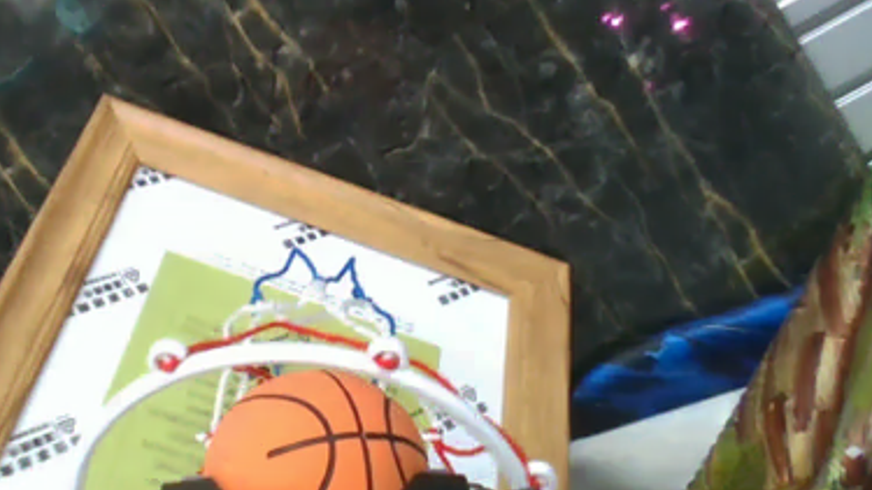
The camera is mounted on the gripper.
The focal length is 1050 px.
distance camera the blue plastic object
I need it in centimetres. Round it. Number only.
57
